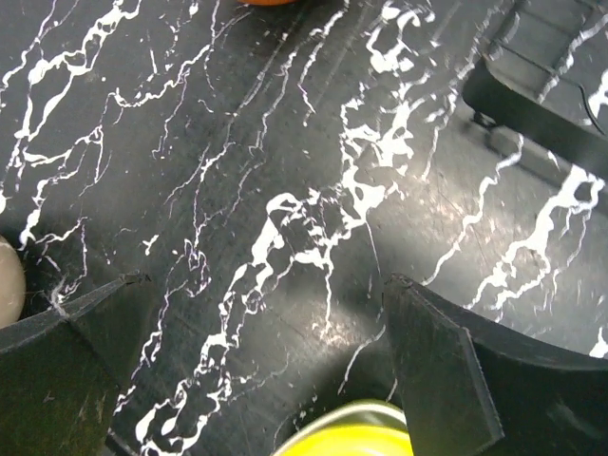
From the hand's current position, the yellow bowl at 367,434 is to the right.
